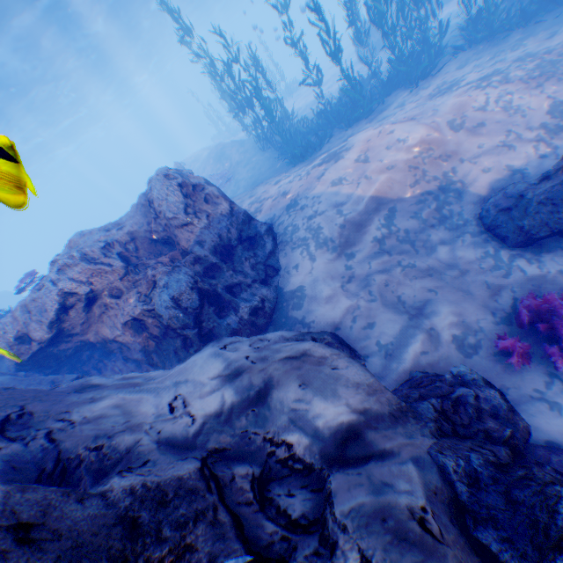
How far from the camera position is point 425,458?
8.29 ft

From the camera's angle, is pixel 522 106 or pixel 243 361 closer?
pixel 243 361

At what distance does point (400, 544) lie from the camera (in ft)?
6.04

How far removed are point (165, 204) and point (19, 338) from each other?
12.8ft

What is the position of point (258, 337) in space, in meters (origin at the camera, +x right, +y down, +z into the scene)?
(-0.36, 0.87, 4.36)

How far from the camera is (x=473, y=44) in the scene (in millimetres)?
10320

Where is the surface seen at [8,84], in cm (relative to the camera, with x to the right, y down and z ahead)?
(-1889, -1360, 1947)

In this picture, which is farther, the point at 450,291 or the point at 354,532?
the point at 450,291

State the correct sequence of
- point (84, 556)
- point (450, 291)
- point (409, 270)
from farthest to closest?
point (409, 270)
point (450, 291)
point (84, 556)

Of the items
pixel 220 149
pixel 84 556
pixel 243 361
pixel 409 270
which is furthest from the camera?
pixel 220 149

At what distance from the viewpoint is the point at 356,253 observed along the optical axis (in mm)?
5949

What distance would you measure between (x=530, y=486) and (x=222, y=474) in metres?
2.49

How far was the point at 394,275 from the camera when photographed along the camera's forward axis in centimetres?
548

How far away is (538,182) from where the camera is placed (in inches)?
190

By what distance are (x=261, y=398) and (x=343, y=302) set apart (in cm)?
288

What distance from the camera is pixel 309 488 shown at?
102 inches

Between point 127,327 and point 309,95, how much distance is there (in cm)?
2519

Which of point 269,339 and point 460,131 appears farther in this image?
point 460,131

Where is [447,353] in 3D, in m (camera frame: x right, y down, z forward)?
(2.64, 1.14, 4.49)

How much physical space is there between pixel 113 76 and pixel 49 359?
40.2 meters

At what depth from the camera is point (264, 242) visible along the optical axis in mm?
6859

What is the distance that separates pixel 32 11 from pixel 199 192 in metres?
19.2

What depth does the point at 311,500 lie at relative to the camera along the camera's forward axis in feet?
8.14
